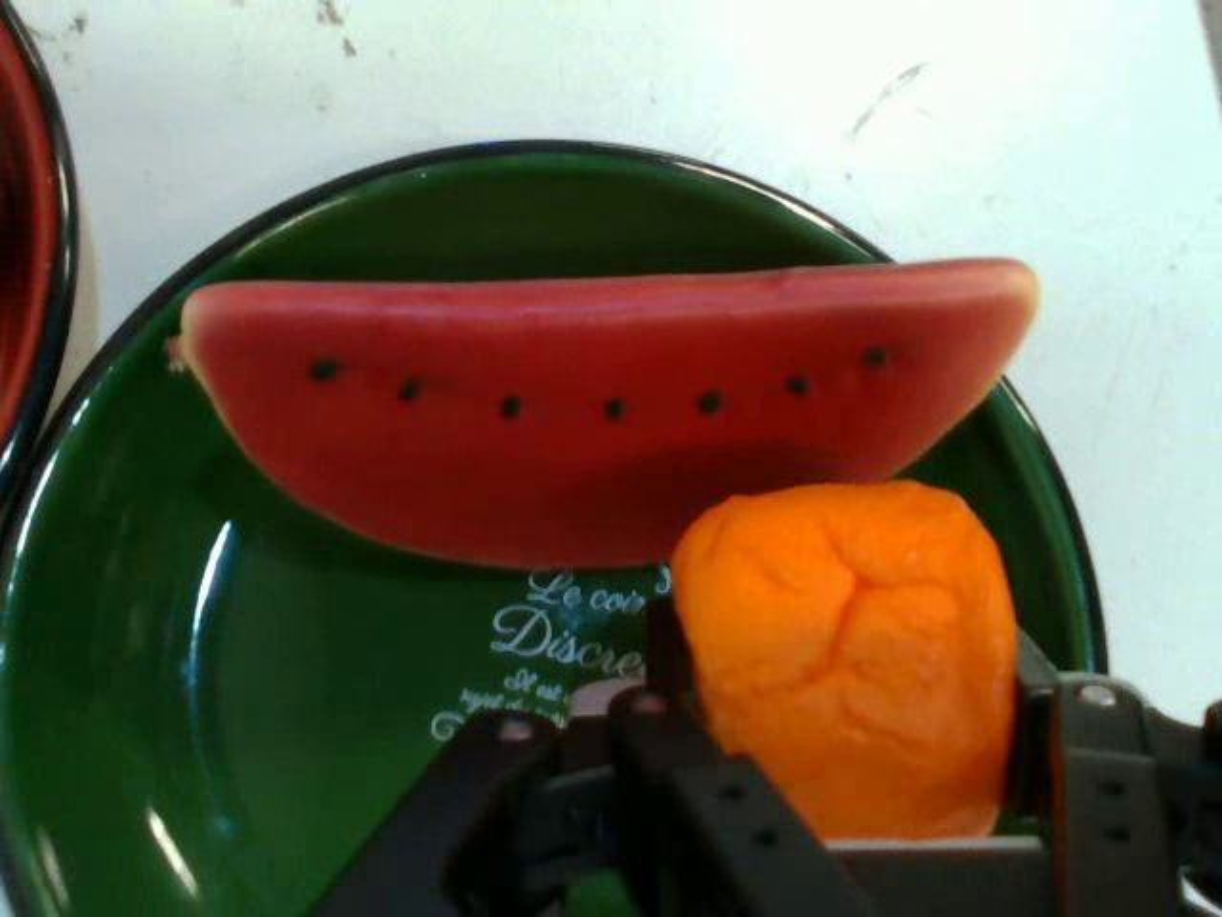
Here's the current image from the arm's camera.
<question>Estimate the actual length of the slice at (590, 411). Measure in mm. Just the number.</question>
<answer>141</answer>
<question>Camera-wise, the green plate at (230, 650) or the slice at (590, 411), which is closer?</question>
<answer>slice</answer>
